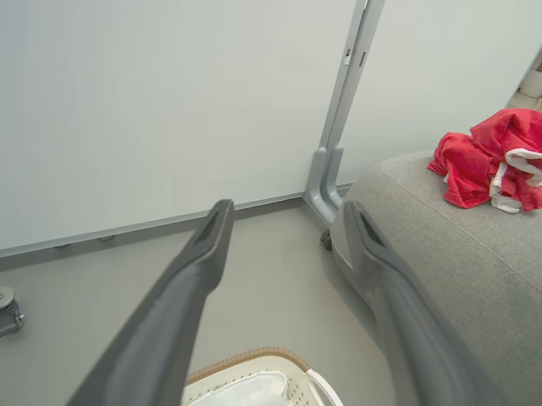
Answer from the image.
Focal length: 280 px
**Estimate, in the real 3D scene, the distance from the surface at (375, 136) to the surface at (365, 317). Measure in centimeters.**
56.1

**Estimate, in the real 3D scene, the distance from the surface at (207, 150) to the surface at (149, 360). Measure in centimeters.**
61.5

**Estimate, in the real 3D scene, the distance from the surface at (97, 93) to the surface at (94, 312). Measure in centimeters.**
42.2

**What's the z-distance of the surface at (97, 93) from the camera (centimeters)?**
47.4

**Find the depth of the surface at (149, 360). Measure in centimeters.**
5.7

